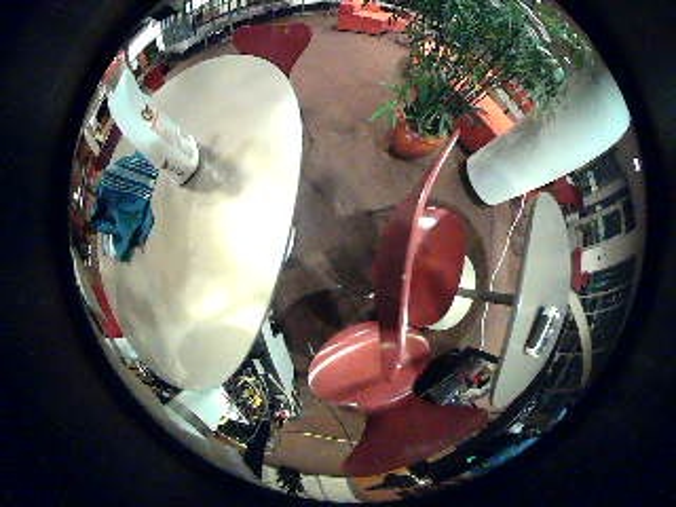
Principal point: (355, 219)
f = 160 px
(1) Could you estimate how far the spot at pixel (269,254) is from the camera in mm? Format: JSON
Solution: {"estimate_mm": 183}
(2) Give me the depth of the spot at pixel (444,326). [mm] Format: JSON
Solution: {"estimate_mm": 937}
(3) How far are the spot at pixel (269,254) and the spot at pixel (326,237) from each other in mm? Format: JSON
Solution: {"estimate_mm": 833}
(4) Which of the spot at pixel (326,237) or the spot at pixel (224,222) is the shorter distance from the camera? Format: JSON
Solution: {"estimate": "spot at pixel (224,222)"}
